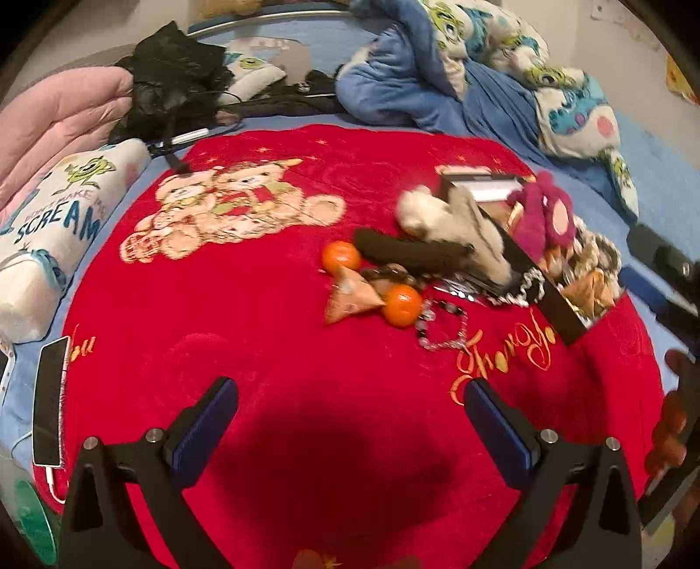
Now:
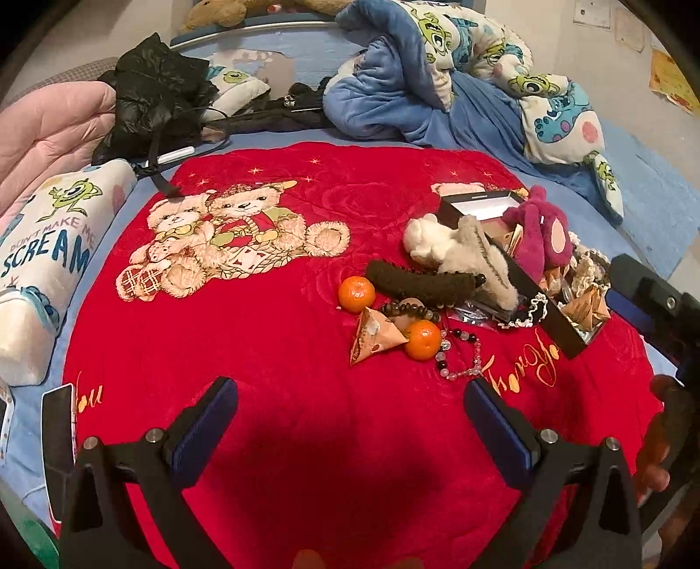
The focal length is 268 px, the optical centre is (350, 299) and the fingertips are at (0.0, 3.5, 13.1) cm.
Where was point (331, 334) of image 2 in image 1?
[311, 295]
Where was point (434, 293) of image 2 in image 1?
[419, 261]
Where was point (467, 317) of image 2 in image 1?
[455, 290]
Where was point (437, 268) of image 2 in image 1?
[425, 237]
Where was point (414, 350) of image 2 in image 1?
[392, 314]
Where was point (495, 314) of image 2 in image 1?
[486, 288]
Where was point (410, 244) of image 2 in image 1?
[400, 214]
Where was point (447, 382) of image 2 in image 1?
[427, 352]
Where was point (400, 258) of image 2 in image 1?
[393, 229]
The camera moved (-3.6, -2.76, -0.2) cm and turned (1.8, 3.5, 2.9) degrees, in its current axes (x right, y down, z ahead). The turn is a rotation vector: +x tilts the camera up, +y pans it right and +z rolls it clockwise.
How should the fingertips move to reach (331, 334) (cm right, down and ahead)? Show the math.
Same point in image 1: (311, 295)
Lens distortion: small
With the camera's turn undone = (311, 295) rotated by (-1.8, -3.5, -2.9) degrees = (294, 306)
Disparity in x = 294 − 331 = -37 px
Pixels from centre = 294 − 350 = -56 px
Depth = (focal length × move right − pixels from centre × move ahead) ÷ disparity = (268 × (-3.6) − (-56) × (-0.2)) ÷ (-37) = (-964.8 − 11.2) ÷ (-37) = -976 ÷ (-37) = 26.4 cm
Right of the camera = (x − centre x) × depth ÷ focal length = (331 − 350) × 26.4 ÷ 268 = -1.9 cm
Down from the camera = (y − centre y) × depth ÷ focal length = (334 − 299) × 26.4 ÷ 268 = 3.4 cm
Offset = (right, down, depth) − fingertips = (-1.9, 3.4, 26.4) − (0.0, 3.5, 13.1) = (-1.9, -0.1, 13.3) cm
Would the fingertips close on that exact spot? no
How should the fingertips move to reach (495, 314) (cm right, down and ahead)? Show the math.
Same point in image 1: (486, 288)
Lens distortion: too large to triangulate
Depth ≈ 26.8 cm
Right of the camera ≈ 16.1 cm
Down from the camera ≈ 1.7 cm
Offset = (right, down, depth) − fingertips = (16.1, 1.7, 26.8) − (0.0, 3.5, 13.1) = (16.1, -1.8, 13.7) cm
Would the fingertips close on that exact spot? no
